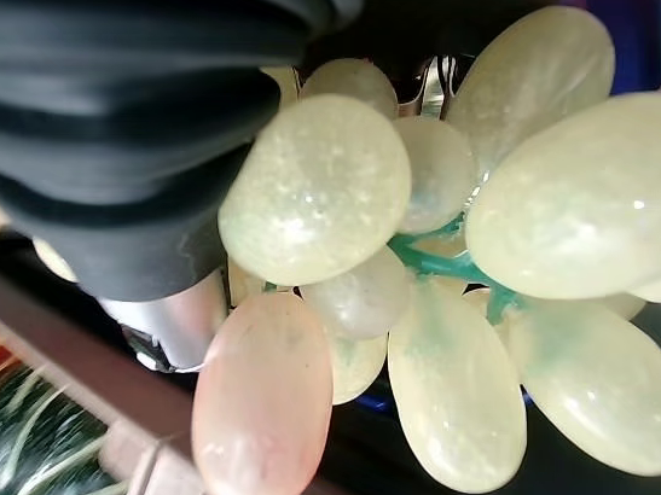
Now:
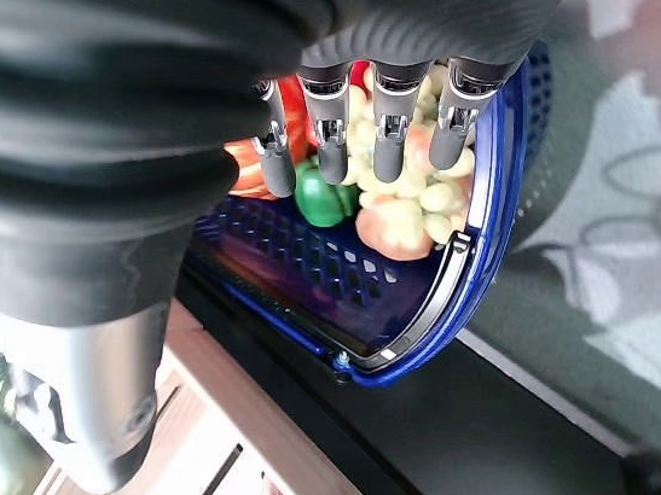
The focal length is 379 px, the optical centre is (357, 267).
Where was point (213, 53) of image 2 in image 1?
on the gripper
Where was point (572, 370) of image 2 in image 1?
hidden
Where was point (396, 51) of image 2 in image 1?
moved
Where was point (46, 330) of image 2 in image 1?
on the gripper
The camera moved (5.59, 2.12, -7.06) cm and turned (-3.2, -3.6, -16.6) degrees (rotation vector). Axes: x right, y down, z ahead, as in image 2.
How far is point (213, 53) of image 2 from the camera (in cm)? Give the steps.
In image 1: it moves with the camera, so can't triangulate
Depth ≈ 4.9 cm
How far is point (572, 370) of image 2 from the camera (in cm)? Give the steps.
In image 1: hidden, so can't triangulate
Depth ≈ 60.5 cm
